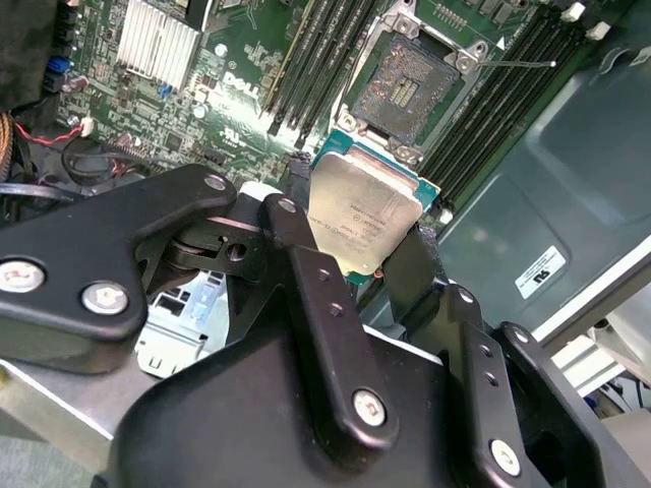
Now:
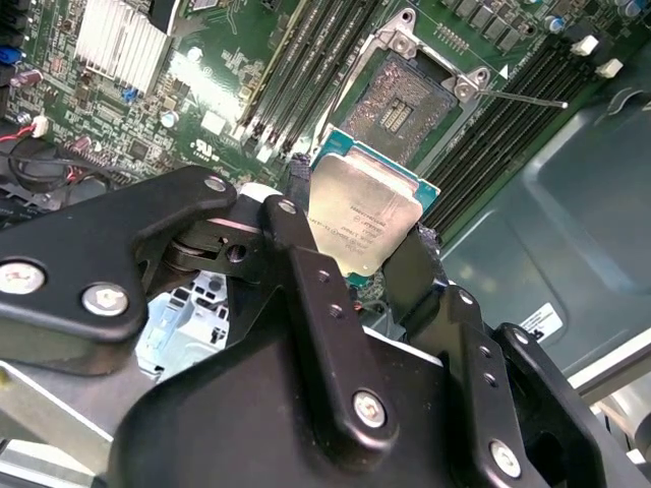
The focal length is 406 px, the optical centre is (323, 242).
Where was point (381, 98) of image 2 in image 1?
[390, 76]
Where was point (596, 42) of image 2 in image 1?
[583, 8]
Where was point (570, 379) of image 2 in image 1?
[572, 303]
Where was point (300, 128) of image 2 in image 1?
[318, 110]
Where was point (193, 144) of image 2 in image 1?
[222, 133]
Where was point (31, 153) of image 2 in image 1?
[82, 149]
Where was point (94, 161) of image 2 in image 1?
[134, 154]
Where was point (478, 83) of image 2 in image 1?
[477, 56]
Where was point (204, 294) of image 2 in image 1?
hidden
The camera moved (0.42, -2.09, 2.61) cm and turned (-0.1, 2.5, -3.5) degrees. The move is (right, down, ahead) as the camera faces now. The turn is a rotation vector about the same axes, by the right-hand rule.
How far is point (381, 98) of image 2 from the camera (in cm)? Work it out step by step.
Same point in image 1: (390, 76)
Lens distortion: small
With the camera's turn undone = (390, 76) rotated by (0.1, -2.5, 3.5) degrees = (382, 80)
Parallax in y = 80 − 98 = -18 px
Pixels from centre = 80 − 242 = -162 px
Depth = (focal length × move down − pixels from centre × move ahead) ÷ parallax = (406 × (-2.09) − (-162) × 2.61) ÷ (-18) = (-848.54 − (-422.82)) ÷ (-18) = -425.72 ÷ (-18) = 23.7 cm
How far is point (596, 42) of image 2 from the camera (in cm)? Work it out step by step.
Same point in image 1: (583, 8)
Lens distortion: small
With the camera's turn undone = (583, 8) rotated by (0.1, -2.5, 3.5) degrees = (572, 29)
Parallax in x = 572 − 596 = -24 px
Pixels from centre = 572 − 323 = 249 px
Depth = (focal length × move right − pixels from centre × move ahead) ÷ parallax = (406 × 0.42 − 249 × 2.61) ÷ (-24) = (170.52 − 649.89) ÷ (-24) = -479.37 ÷ (-24) = 20.0 cm
